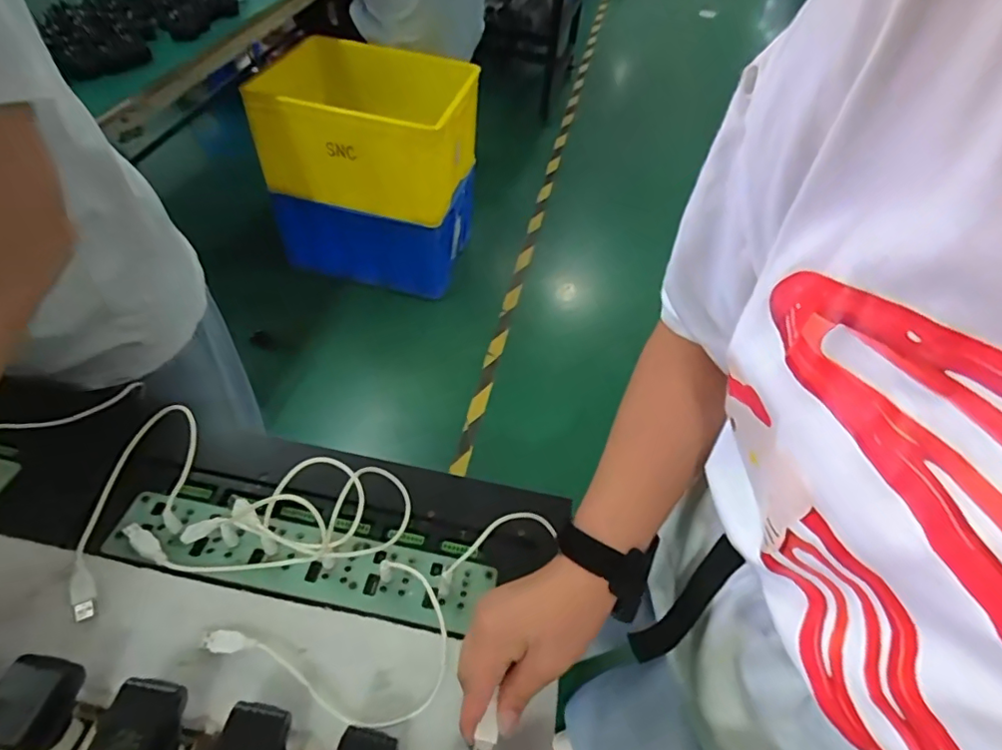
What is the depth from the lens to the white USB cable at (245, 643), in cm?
41.6
